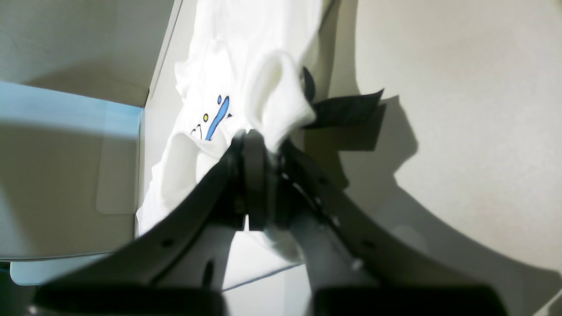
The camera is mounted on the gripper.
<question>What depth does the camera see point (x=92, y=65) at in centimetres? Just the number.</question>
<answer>55.2</answer>
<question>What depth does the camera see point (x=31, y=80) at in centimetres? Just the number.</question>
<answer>54.6</answer>
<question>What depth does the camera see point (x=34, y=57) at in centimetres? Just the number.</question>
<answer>50.6</answer>
